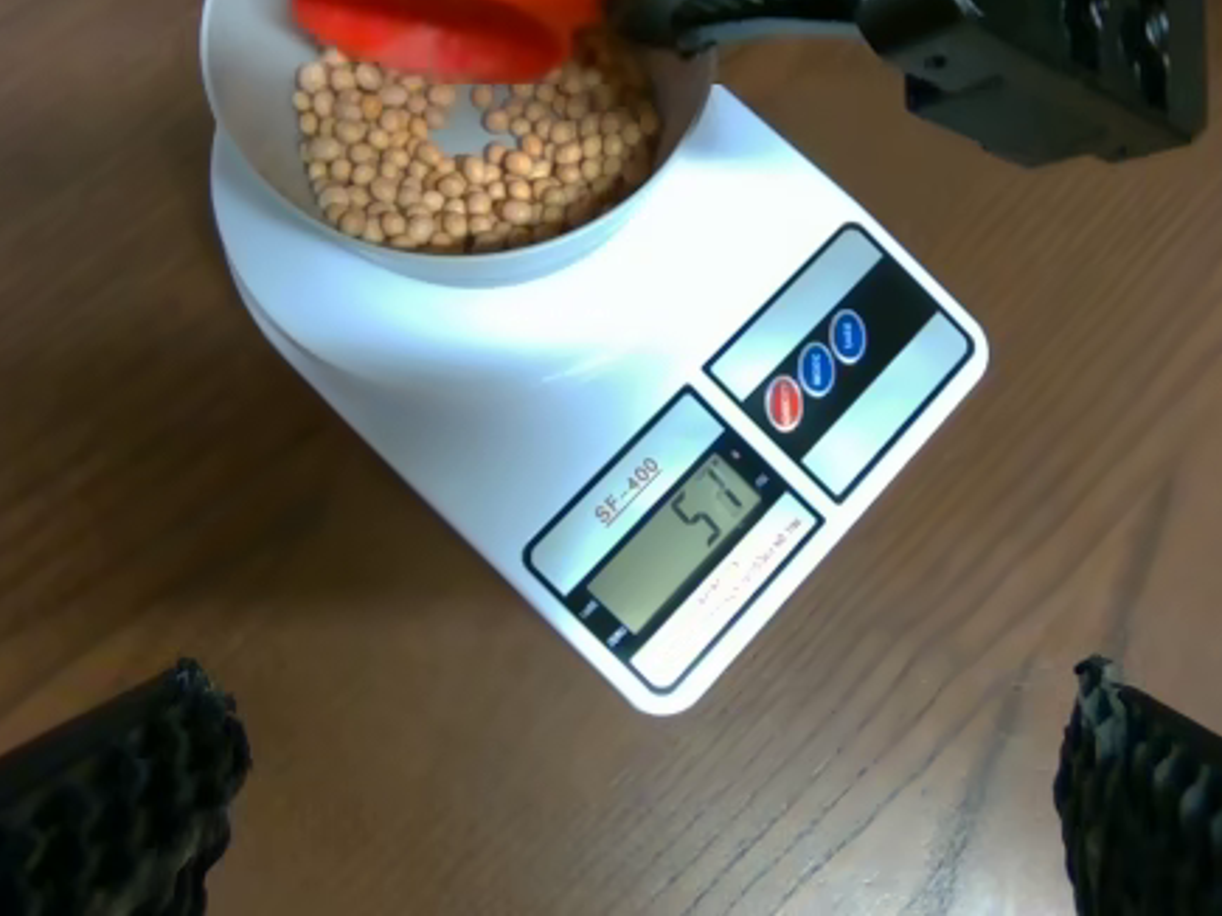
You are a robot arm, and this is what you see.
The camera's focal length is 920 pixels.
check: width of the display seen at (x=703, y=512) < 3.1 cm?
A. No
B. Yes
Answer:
B. Yes
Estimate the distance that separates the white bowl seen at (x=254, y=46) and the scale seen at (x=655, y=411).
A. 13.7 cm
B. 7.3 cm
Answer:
A. 13.7 cm
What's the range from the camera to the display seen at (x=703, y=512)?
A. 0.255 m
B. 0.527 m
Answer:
A. 0.255 m
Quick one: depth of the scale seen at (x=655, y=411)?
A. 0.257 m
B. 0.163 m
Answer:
A. 0.257 m
